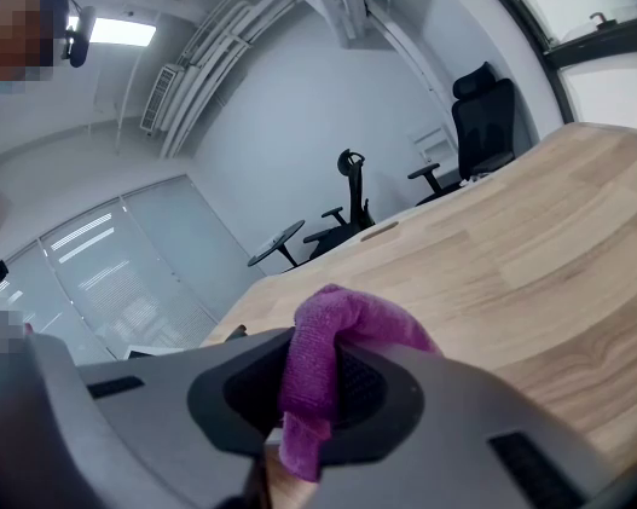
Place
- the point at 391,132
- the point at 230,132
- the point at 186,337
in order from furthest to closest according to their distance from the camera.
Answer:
the point at 230,132 → the point at 186,337 → the point at 391,132

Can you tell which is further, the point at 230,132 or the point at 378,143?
the point at 230,132

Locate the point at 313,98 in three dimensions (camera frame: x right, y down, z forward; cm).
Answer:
(-3.5, -165.2, 155.2)

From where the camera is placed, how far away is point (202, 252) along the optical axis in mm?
2223

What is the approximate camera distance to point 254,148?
2.000 m

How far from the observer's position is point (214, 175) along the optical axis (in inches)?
92.33

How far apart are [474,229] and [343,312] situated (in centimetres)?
30.2

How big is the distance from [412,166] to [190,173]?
3.056 metres

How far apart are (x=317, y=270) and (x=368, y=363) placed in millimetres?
471

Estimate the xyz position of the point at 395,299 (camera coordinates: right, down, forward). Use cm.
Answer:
(11.5, 6.7, 26.1)

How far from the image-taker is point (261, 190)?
7.381 feet

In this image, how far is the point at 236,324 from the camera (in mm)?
574

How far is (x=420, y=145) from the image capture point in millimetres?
1523

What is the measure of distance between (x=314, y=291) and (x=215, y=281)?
229.3 centimetres

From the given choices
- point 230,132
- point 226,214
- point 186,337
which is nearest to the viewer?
point 186,337

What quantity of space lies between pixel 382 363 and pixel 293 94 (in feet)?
7.742

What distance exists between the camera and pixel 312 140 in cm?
179.7

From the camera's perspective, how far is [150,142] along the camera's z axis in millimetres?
1809

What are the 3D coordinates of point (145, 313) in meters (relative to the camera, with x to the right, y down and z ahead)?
(-1.862, 0.689, 1.490)

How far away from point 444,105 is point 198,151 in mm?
3135

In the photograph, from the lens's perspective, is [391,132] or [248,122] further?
[248,122]

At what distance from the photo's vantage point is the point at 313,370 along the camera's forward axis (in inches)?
3.20

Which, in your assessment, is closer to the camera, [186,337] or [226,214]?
[186,337]
